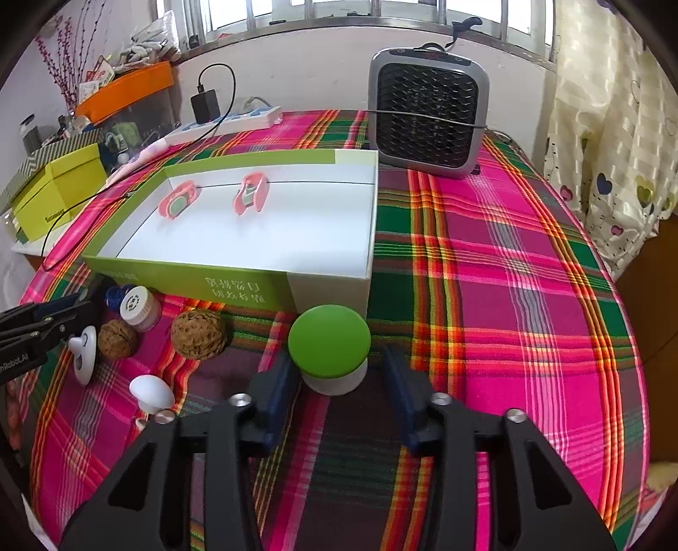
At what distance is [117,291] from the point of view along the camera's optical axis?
141mm

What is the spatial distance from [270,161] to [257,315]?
0.502ft

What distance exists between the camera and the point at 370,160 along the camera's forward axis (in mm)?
207

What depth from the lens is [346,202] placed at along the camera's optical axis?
0.21m

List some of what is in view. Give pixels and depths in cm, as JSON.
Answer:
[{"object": "white capped bottle", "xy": [138, 305], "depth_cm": 13.0}, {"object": "grey heater", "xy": [428, 115], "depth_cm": 19.1}, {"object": "small white mushroom", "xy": [151, 392], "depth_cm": 9.6}]

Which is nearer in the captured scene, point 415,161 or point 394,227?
point 394,227

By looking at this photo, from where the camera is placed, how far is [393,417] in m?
0.11

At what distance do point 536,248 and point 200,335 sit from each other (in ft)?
0.82

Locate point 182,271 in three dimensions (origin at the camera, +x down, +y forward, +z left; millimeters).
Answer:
(-8, 129, 87)

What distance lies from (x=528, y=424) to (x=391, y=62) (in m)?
0.27

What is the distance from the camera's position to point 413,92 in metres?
0.18

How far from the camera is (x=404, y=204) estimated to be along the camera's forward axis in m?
0.21

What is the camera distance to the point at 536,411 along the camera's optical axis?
0.10 metres

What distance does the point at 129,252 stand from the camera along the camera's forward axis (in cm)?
18.9

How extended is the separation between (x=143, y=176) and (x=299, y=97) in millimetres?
372

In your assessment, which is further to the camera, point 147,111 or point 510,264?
point 147,111

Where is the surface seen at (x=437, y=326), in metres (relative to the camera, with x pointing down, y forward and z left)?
(0.023, 0.135, -0.055)
